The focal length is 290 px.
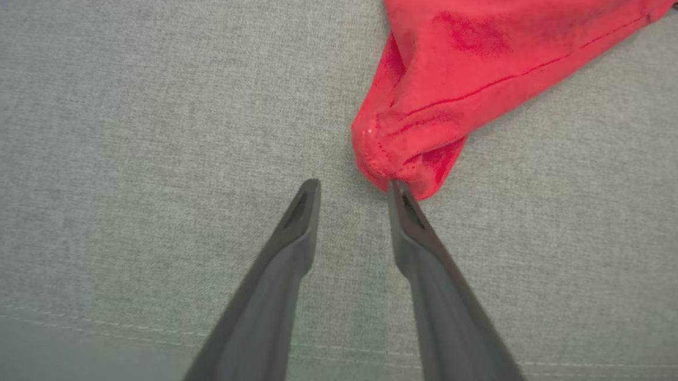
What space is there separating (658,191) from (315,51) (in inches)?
7.44

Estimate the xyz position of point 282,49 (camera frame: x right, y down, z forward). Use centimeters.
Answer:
(-2.8, -7.1, 14.2)

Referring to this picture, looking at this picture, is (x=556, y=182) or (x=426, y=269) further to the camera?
(x=556, y=182)

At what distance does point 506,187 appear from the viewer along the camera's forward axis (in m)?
0.136

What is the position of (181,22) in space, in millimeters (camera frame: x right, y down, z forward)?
(-81, -87, 143)

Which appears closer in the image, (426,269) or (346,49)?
(426,269)

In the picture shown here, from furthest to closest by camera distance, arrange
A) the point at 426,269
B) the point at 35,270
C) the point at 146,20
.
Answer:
the point at 146,20 > the point at 35,270 > the point at 426,269

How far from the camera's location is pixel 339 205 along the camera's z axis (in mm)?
131

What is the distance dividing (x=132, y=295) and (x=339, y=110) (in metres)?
0.121

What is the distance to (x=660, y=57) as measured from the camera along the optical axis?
0.152 meters

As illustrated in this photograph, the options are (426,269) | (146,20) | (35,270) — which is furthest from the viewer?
(146,20)

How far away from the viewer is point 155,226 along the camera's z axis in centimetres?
12.6

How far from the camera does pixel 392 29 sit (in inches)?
5.60

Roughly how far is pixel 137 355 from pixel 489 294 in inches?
6.01

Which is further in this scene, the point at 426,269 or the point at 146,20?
the point at 146,20

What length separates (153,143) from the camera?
13.1cm

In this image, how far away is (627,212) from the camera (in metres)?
0.137

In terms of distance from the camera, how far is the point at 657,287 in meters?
0.134

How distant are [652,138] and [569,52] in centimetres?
6.3

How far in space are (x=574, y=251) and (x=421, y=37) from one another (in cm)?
12.3

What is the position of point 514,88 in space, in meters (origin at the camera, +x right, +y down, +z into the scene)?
(0.085, -0.049, 0.136)

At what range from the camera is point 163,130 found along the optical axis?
132 mm
